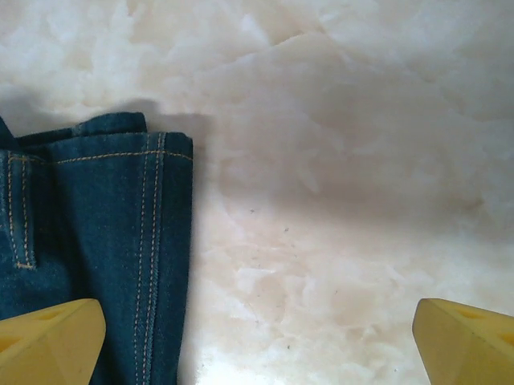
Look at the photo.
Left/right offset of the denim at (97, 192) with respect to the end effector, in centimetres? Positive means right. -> -8.6
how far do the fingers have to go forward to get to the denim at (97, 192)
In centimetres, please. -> 8.5
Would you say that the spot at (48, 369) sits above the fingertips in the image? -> no
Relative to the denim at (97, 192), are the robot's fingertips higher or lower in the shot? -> lower
